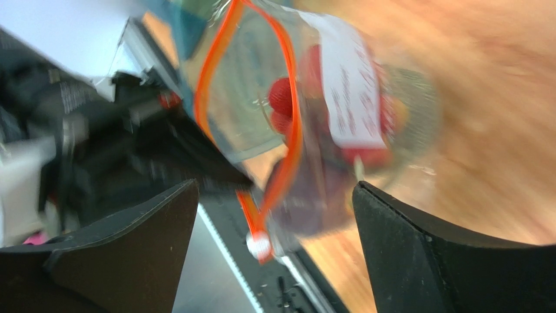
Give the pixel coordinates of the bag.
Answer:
(326, 98)

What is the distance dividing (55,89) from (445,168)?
1.257 ft

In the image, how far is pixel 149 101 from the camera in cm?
18.8

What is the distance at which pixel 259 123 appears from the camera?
508 mm

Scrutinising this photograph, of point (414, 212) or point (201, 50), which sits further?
point (201, 50)

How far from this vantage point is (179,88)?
65.1cm

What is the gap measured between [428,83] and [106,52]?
871 mm

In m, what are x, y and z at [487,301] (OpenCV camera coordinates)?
(0.044, 0.030, 0.058)

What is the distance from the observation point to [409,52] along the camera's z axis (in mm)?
357

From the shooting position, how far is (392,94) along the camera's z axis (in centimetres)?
37.2

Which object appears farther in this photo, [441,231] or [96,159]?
[96,159]

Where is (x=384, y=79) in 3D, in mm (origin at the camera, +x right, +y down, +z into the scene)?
(148, -102, 377)

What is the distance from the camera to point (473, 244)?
0.062m

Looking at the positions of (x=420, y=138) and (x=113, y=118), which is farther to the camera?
(x=420, y=138)

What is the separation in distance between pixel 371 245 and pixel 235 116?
0.456 meters

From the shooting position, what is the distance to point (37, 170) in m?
0.148

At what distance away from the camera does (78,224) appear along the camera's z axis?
153mm

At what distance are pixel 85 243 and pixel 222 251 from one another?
529 mm
